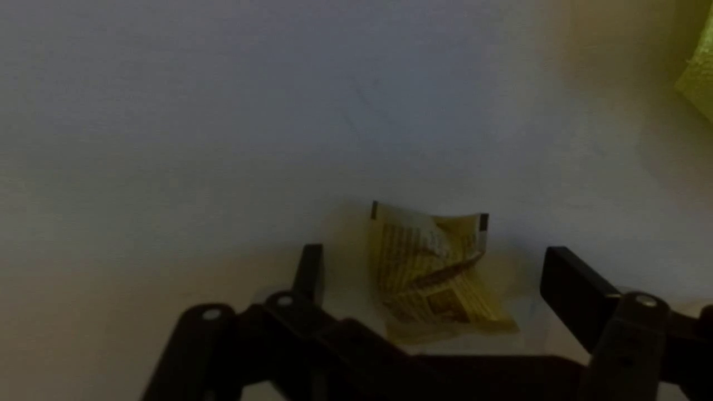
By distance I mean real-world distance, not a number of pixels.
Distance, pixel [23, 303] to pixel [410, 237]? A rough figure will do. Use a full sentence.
A string stretched from pixel [23, 303] to pixel [410, 237] would measure 15 centimeters.

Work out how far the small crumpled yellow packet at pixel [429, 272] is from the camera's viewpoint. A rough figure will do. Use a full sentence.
From where the picture was taken, the small crumpled yellow packet at pixel [429, 272] is about 15 centimeters away.

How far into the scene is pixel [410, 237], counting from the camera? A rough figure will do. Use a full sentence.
From the look of it, pixel [410, 237] is 15 centimeters from the camera.

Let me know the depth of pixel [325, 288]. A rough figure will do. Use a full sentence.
From the lens, pixel [325, 288] is about 16 centimeters away.

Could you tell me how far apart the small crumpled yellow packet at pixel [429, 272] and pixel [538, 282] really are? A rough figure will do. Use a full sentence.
The 3D distance between the small crumpled yellow packet at pixel [429, 272] and pixel [538, 282] comes to 5 centimeters.

